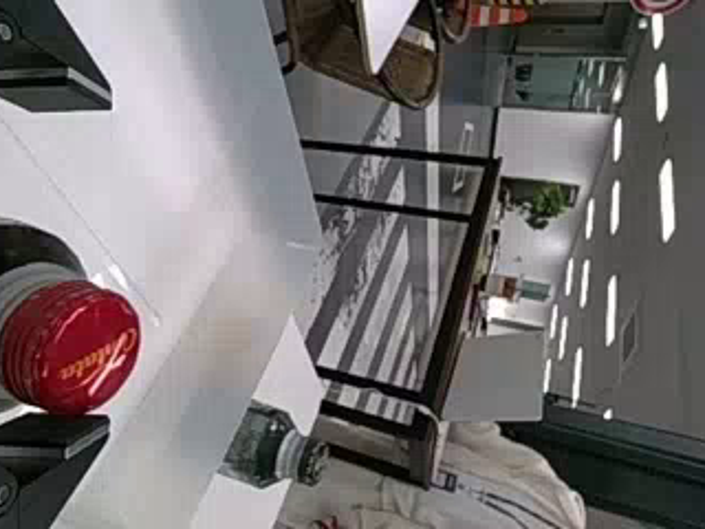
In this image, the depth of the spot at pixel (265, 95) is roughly 33.0 cm.
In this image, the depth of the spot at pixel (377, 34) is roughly 105.2 cm.
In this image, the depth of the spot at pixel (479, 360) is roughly 139.6 cm.
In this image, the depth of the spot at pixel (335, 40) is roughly 138.1 cm.
